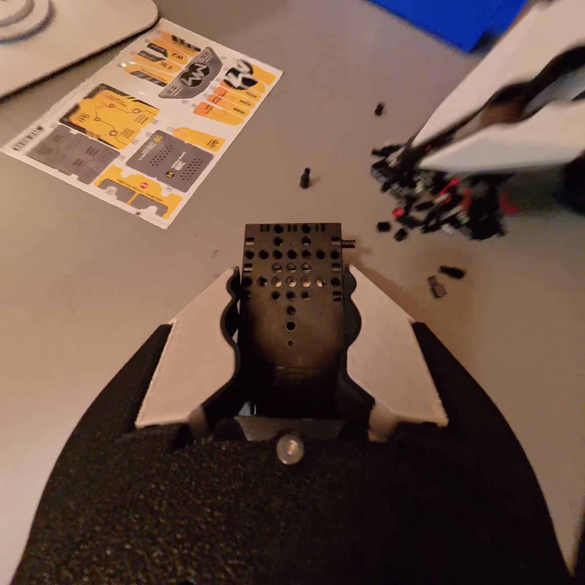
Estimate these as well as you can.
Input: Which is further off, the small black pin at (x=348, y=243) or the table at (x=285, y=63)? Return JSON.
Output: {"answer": "table"}
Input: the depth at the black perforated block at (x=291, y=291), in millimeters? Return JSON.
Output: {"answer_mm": 133}
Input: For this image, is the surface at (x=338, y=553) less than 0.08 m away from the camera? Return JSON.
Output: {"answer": true}
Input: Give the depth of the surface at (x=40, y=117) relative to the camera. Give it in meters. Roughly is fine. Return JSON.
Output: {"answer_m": 0.18}
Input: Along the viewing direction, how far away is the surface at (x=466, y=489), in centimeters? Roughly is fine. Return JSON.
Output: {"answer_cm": 5}
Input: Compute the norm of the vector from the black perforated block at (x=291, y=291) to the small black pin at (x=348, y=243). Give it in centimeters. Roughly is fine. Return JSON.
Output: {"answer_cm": 5}
